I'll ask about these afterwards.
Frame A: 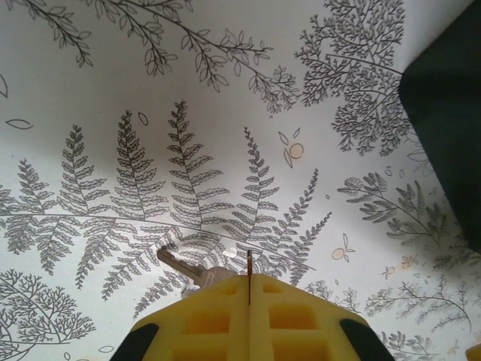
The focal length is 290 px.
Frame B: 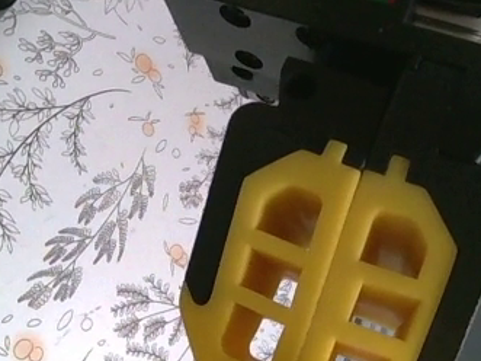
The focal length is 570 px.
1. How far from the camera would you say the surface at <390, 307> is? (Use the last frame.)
99mm
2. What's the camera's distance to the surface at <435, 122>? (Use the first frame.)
139mm
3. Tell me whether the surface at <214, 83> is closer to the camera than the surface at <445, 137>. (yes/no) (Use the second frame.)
No
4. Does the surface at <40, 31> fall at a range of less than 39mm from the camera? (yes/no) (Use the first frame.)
No
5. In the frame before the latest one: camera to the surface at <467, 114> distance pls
120mm
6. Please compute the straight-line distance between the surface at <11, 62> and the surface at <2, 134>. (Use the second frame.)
39mm
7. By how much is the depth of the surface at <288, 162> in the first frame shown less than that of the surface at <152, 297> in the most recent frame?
169mm
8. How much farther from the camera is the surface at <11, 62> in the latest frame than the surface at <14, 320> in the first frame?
167mm
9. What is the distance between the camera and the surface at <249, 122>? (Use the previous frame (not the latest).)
123mm
